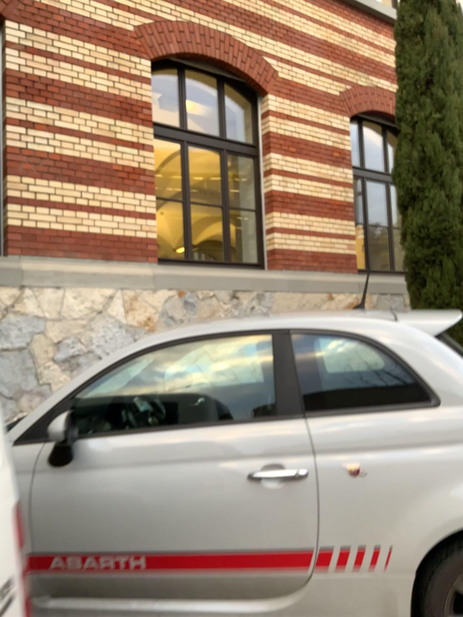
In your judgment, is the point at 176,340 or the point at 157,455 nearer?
the point at 157,455

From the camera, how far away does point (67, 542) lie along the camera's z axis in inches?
86.1

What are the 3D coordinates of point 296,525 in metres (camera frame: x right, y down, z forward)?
(0.26, 0.87, 2.02)

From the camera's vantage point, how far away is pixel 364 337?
7.38 ft

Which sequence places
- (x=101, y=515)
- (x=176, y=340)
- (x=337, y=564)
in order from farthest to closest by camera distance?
(x=176, y=340)
(x=101, y=515)
(x=337, y=564)

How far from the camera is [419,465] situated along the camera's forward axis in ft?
6.52

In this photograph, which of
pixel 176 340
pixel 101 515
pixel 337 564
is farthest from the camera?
pixel 176 340

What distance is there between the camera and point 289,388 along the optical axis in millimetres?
2365

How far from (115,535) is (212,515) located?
42 centimetres

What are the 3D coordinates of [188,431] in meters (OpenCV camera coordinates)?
(-0.18, 0.55, 2.18)

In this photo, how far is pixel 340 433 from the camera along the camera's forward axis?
2080 millimetres

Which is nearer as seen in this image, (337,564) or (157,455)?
(337,564)

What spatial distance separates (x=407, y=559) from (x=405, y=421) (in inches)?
19.8

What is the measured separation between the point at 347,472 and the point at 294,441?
235mm

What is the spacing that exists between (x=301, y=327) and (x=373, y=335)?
1.02ft

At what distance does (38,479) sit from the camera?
226cm

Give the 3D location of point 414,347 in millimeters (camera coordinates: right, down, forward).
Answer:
(778, 191, 2189)

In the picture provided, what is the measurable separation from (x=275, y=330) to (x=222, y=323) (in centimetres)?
26

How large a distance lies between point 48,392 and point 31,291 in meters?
0.97

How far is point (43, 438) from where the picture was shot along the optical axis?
2.35 metres

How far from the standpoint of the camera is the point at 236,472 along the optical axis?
209 cm

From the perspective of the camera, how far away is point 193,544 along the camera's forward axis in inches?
82.1
